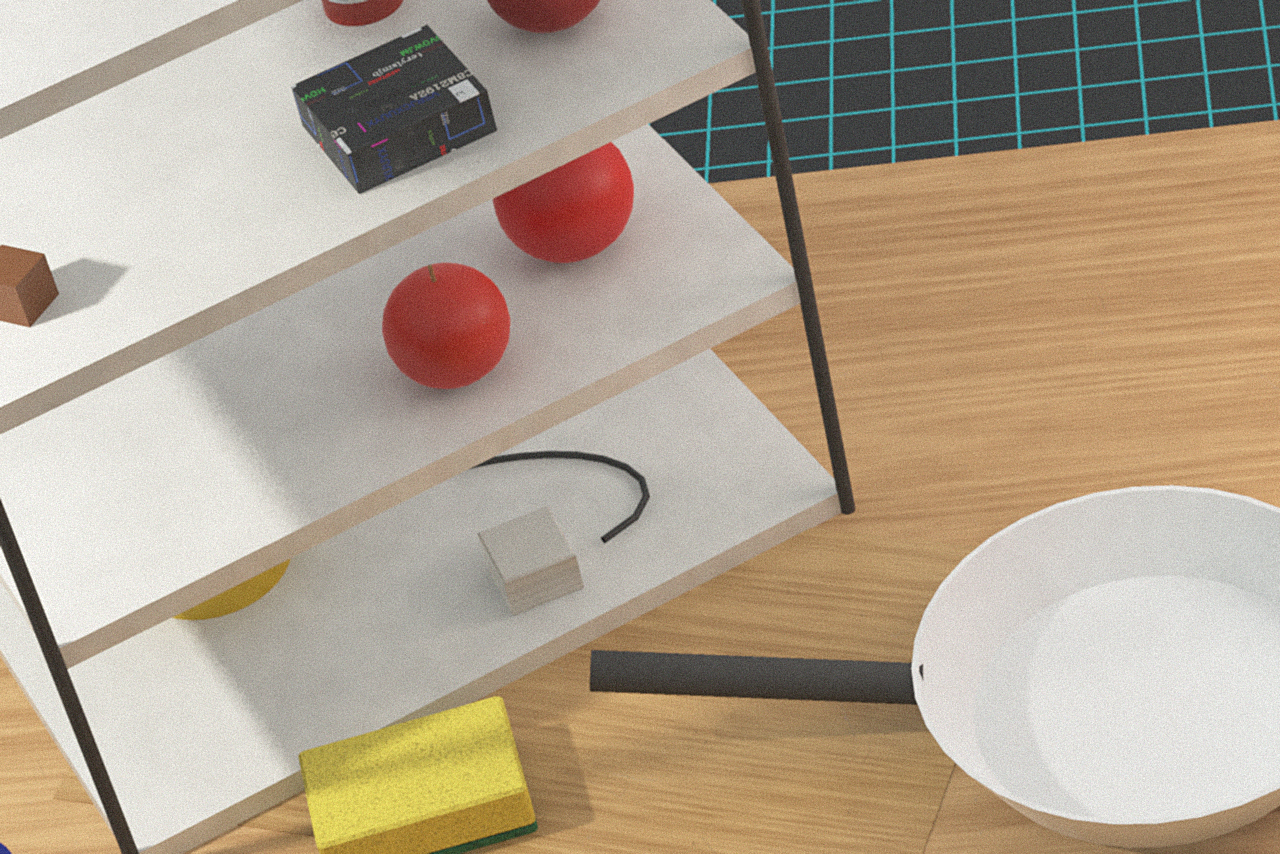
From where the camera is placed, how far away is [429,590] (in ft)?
7.115

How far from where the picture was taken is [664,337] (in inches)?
80.79

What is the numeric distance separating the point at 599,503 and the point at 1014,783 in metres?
0.322

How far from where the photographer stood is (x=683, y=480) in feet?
7.214

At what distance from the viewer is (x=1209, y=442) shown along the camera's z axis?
216.9cm

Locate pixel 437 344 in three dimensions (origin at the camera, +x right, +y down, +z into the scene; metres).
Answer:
(-0.104, -0.042, 2.010)

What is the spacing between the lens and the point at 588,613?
2.133m

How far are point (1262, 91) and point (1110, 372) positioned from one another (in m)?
1.485

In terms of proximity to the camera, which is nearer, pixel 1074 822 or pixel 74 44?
pixel 74 44

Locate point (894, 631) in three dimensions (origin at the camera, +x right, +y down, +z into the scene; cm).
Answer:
(13.7, 11.0, 210.3)

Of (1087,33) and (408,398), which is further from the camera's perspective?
(1087,33)

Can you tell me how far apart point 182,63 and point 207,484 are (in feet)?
0.724

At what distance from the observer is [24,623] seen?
7.240ft

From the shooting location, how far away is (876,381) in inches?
88.80

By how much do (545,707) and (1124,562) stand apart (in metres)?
0.321

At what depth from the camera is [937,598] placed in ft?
6.730

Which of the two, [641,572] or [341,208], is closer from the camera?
[341,208]

